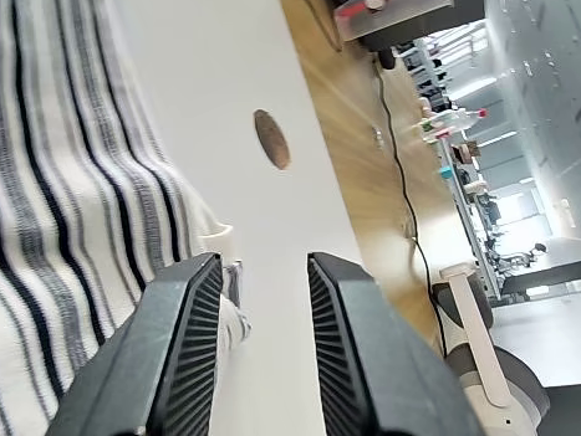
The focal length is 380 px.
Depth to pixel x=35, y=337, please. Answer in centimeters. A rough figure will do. 10 centimeters from the camera.
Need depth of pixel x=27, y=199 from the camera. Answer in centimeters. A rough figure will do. Roughly 11 centimeters from the viewpoint.
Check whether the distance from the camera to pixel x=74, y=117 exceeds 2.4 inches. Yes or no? yes
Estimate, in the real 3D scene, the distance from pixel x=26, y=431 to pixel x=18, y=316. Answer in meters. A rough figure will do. Close to 0.03 meters.
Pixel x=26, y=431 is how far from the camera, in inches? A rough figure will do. 4 inches, roughly.
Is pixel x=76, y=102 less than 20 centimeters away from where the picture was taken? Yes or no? yes
